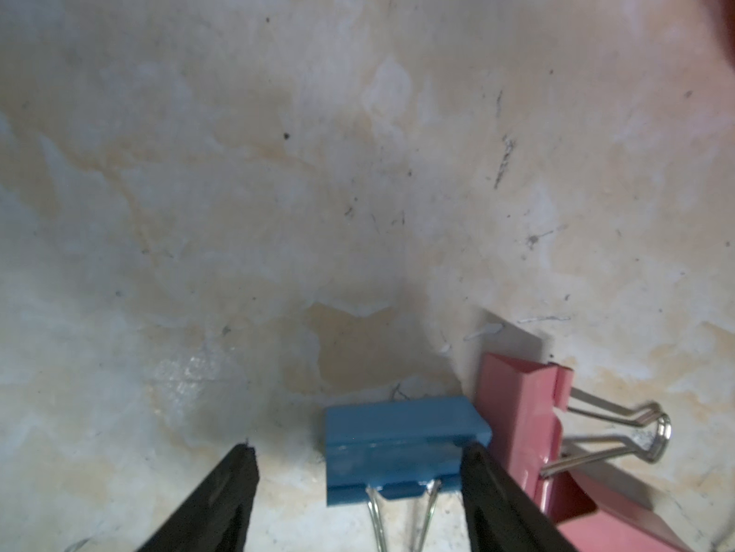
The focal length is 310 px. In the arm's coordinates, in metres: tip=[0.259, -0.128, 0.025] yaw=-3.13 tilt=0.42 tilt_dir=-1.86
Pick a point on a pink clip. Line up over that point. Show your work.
Pink clip: pixel (519, 411)
Spot straight below the gripper: (365, 458)
Gap right in the image ≈ 0.048 m
Gap up in the image ≈ 0.011 m
Image right, in the arm's axes = (cos(yaw), sin(yaw)) = (cos(-3.13), sin(-3.13)) = (-1.000, -0.012)
Image up, in the arm's axes = (-sin(yaw), cos(yaw)) = (0.012, -1.000)
Move = gap right * image right + gap up * image up = 0.048 * (-1.000, -0.012) + 0.011 * (0.012, -1.000) = (-0.048, -0.012) m
New position = tip + move = (0.259, -0.128) + (-0.048, -0.012) = (0.211, -0.140) m
Distance to move = sqrt((-0.048)^2 + (-0.012)^2) = 0.049 m
Lined up before the move (within 0.02 m)? 0.049 >= 0.02, so no
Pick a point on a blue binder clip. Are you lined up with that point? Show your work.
Blue binder clip: pixel (398, 445)
Spot straight below the gripper: (365, 458)
Gap right in the image ≈ 0.009 m
Gap up in the image ≈ 0.005 m
Image right, in the arm's axes = (cos(yaw), sin(yaw)) = (cos(-3.13), sin(-3.13)) = (-1.000, -0.012)
Image up, in the arm's axes = (-sin(yaw), cos(yaw)) = (0.012, -1.000)
Move = gap right * image right + gap up * image up = 0.009 * (-1.000, -0.012) + 0.005 * (0.012, -1.000) = (-0.009, -0.005) m
New position = tip + move = (0.259, -0.128) + (-0.009, -0.005) = (0.250, -0.133) m
Distance to move = sqrt((-0.009)^2 + (-0.005)^2) = 0.010 m
Lined up (within 0.02 m)? 0.010 < 0.02, so yes
